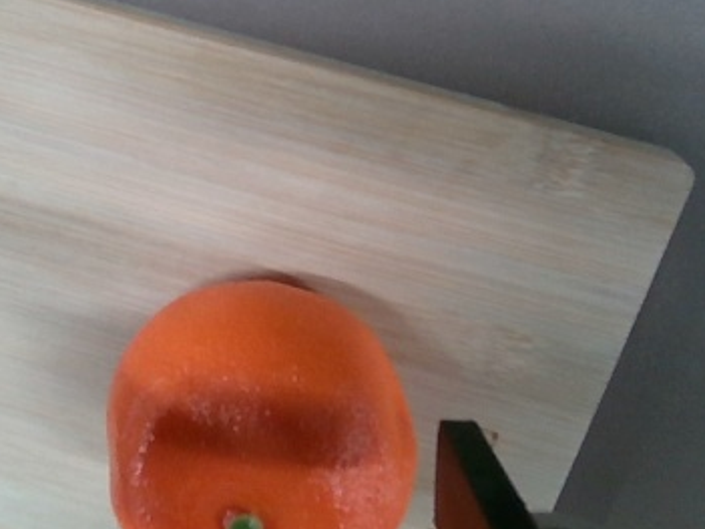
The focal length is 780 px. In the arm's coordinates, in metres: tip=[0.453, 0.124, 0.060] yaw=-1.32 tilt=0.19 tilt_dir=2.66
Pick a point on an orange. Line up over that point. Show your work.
Orange: pixel (262, 439)
Spot straight below the gripper: (210, 456)
Error right in the picture ≈ 0.010 m
Error up in the picture ≈ 0.004 m
Picture right, in the arm's axes = (cos(yaw), sin(yaw)) = (cos(-1.32), sin(-1.32)) = (0.248, -0.969)
Picture up, in the arm's axes = (-sin(yaw), cos(yaw)) = (0.969, 0.248)
Move = error right · picture right + error up · picture up = 0.010 · (0.248, -0.969) + 0.004 · (0.969, 0.248) = (0.006, -0.009) m
New position = tip + move = (0.453, 0.124) + (0.006, -0.009) = (0.459, 0.115) m
Distance to move = √(0.006² + (-0.009)²) = 0.011 m
Already lined up (within 0.02 m)? 0.011 < 0.02, so yes
